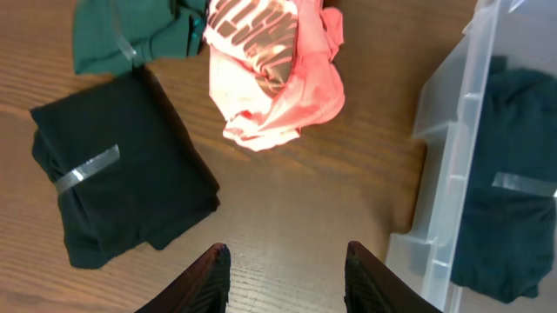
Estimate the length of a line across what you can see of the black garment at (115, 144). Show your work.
Actual span ~ 16.6 cm
Edges: (96, 87), (150, 243)
Apparent span = sqrt((150 - 96)**2 + (243 - 87)**2) = 165 px
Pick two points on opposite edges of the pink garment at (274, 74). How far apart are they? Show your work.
Actual span ~ 12.8 cm
Edges: (209, 76), (337, 74)
Apparent span = sqrt((337 - 209)**2 + (76 - 74)**2) = 128 px
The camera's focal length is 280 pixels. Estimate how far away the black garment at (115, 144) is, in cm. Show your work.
Distance = focal length * actual span / apparent span = 280 * 16.6 / 165 = 28.2 cm
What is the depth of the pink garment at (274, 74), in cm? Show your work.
Distance = focal length * actual span / apparent span = 280 * 12.8 / 128 = 28.0 cm
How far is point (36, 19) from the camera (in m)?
0.341
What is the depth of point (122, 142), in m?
0.276
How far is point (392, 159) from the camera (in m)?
0.297
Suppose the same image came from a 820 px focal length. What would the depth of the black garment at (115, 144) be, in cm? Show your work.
Distance = focal length * actual span / apparent span = 820 * 16.6 / 165 = 82.5 cm
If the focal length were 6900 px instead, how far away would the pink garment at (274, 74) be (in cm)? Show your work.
Distance = focal length * actual span / apparent span = 6900 * 12.8 / 128 = 690.0 cm
